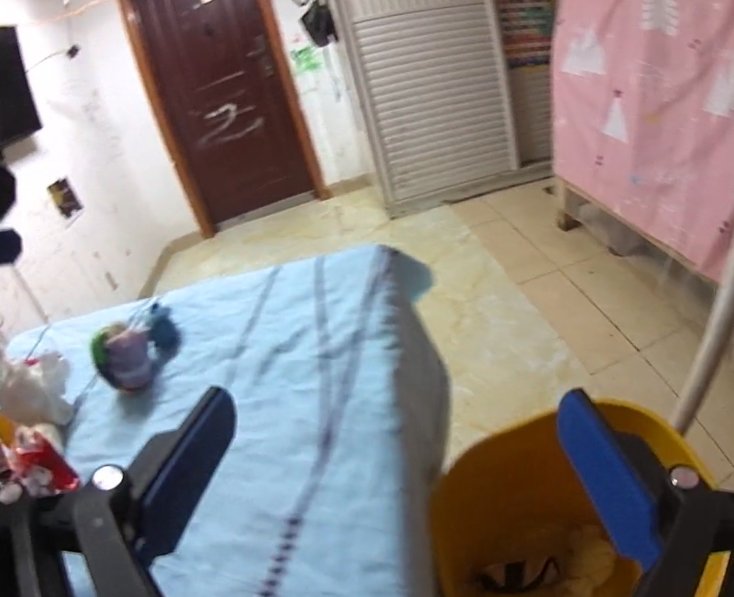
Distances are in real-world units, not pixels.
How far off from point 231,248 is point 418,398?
2282 millimetres

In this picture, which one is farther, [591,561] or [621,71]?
[621,71]

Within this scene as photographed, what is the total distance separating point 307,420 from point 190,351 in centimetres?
14.0

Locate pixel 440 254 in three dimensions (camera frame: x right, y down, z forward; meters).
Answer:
(0.319, -0.193, 1.736)

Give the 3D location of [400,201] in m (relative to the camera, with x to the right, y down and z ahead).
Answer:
(0.172, -0.505, 2.068)

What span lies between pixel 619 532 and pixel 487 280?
1.50 meters

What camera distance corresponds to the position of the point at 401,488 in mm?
180

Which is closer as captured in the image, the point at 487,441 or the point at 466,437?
the point at 487,441

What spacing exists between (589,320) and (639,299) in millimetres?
227

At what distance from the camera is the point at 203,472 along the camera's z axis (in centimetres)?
9.0

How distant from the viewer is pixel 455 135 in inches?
74.87

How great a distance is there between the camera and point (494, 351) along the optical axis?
1.22 m

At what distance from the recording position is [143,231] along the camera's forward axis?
2307 mm

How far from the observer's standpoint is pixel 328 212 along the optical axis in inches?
95.28

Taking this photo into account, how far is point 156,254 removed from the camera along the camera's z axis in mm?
2418

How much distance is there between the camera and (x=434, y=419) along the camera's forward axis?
34.8 cm

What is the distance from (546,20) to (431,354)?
214.4cm

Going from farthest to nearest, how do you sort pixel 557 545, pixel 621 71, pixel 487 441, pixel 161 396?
pixel 621 71 > pixel 557 545 > pixel 487 441 > pixel 161 396

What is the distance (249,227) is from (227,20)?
1361mm

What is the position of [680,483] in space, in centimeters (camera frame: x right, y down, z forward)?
(6.3, 3.9, 5.8)

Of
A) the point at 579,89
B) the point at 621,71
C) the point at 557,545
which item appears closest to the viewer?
the point at 557,545

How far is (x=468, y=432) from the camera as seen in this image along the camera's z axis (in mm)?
1014

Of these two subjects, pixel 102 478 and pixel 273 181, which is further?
pixel 273 181
